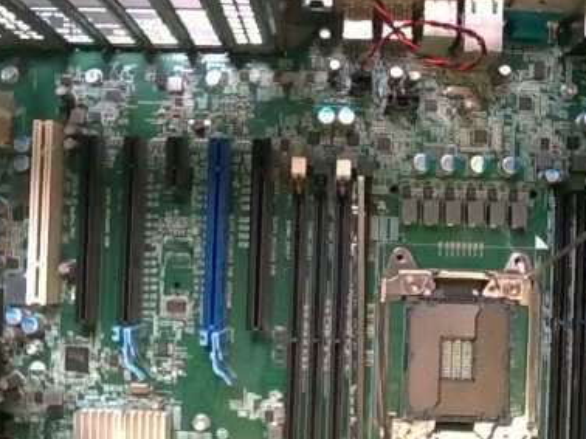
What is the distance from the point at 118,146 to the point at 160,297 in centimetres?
7.6

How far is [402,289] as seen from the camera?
0.285 m

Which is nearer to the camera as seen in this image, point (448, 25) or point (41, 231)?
point (448, 25)

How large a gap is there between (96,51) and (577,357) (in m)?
0.274

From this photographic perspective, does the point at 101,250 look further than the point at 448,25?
Yes

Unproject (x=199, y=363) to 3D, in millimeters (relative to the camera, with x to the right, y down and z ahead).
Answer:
(-45, 70, 293)

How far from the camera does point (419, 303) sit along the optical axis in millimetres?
287

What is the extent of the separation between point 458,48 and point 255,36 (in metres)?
0.092

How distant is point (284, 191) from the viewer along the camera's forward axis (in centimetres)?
29.6

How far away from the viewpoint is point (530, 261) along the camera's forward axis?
288 millimetres

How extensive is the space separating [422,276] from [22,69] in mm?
219

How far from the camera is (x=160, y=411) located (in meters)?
0.291

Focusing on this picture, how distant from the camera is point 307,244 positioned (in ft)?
0.960

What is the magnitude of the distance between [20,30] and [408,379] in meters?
0.241

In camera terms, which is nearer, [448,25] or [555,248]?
[448,25]

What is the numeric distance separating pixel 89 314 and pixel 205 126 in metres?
0.105

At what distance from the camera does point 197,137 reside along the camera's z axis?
300 millimetres

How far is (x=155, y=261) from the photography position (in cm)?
29.7

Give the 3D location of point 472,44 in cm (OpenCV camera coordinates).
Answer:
(7.8, -7.6, 26.6)

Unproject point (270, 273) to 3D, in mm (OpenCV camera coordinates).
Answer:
(-11, 26, 293)

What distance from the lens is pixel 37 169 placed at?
0.942 feet
